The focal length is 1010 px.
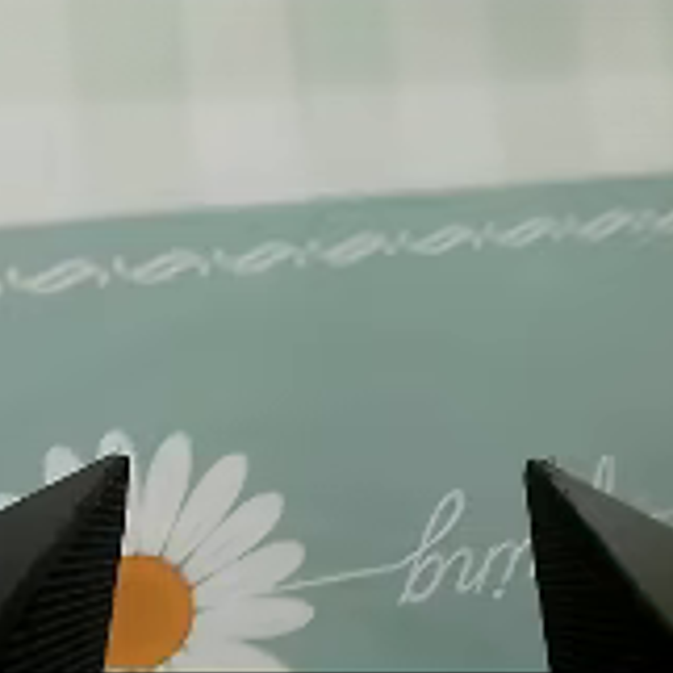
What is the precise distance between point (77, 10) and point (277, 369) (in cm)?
14.0

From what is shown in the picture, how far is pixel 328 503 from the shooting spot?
355 mm

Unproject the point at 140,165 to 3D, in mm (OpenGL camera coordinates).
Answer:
(-67, 59, -344)

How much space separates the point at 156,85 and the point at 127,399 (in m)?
0.11

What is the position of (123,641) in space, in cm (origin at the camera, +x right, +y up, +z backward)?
(-7.0, -10.1, -33.2)

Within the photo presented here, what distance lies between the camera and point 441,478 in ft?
1.20

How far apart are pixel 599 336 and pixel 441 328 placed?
0.07 m

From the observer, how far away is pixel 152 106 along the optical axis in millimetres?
346

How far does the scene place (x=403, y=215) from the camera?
370mm

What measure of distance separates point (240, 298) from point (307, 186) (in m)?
0.05

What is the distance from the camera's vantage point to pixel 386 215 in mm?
368

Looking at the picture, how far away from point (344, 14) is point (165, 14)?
0.07 m

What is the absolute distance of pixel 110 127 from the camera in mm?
342

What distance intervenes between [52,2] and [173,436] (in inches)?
5.99

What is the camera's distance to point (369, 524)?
0.36 m

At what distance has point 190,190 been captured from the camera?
349 millimetres

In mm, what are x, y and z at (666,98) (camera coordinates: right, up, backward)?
(132, 96, -402)

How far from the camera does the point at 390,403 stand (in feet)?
1.19
